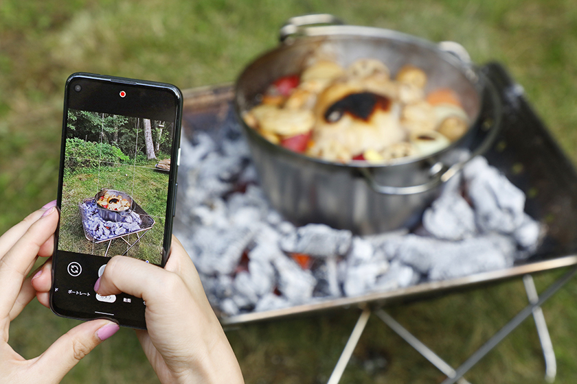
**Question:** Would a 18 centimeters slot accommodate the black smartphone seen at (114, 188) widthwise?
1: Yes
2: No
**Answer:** 1: Yes

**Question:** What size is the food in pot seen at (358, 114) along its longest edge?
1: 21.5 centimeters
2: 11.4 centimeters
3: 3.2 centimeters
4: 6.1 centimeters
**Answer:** 1: 21.5 centimeters

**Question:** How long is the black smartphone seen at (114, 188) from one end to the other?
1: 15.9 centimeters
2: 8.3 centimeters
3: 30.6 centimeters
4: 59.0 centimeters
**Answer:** 1: 15.9 centimeters

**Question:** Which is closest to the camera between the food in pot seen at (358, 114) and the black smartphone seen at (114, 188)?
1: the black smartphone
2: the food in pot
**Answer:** 1: the black smartphone

